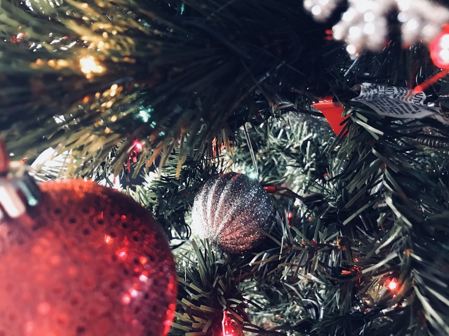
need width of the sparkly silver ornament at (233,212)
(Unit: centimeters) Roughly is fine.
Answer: 6 cm.
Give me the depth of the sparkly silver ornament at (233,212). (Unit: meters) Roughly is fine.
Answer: 0.32 m.
